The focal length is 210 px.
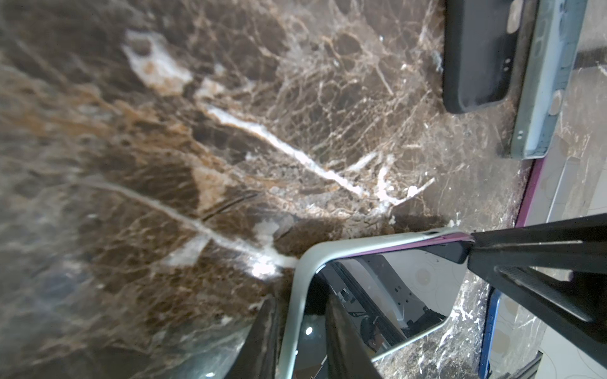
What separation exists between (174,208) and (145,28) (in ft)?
0.162

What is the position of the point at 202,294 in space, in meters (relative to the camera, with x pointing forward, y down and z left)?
(0.081, 0.037, 0.037)

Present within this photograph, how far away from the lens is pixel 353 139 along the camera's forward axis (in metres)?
0.104

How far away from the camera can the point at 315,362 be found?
100mm

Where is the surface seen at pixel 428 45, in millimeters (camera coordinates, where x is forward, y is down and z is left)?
(118, -75, -71)

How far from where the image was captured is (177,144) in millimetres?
68

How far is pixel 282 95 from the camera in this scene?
8.2cm

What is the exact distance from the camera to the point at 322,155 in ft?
0.316

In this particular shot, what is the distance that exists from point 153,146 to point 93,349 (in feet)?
0.207

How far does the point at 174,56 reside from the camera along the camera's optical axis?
0.208ft

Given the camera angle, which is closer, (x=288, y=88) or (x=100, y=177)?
(x=100, y=177)

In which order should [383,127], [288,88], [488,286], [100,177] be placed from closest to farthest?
[100,177]
[288,88]
[383,127]
[488,286]

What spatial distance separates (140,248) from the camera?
6.8 centimetres

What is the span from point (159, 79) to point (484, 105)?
0.604 feet

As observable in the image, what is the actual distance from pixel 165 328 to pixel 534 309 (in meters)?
0.203

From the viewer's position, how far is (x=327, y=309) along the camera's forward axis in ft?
0.285

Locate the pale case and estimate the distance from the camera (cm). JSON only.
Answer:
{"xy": [295, 295], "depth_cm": 9.1}
